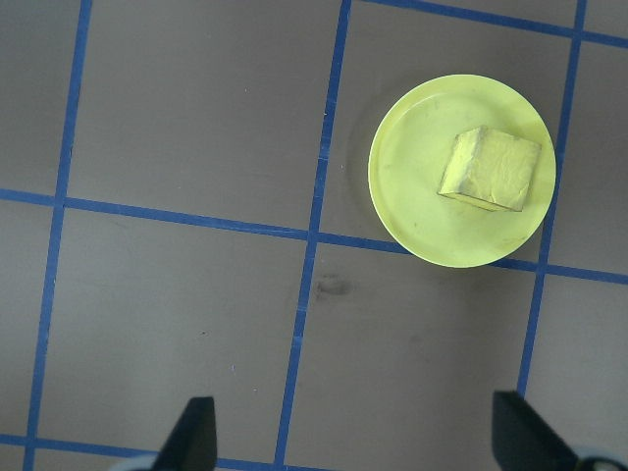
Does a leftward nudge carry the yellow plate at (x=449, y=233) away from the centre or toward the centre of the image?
Toward the centre.
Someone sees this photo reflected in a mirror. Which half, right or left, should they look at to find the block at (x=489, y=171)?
Left.
